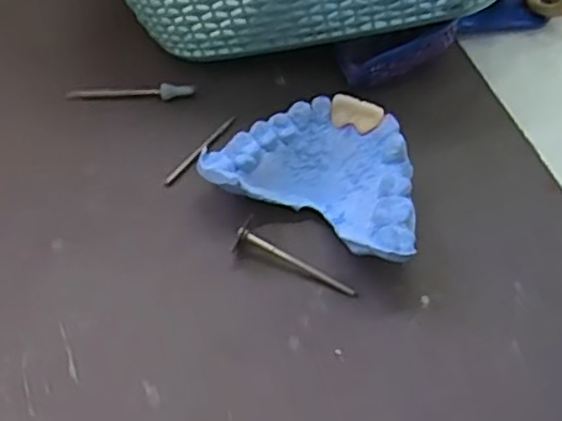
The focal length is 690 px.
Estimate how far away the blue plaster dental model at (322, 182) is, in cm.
24.2
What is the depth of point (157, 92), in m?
0.269
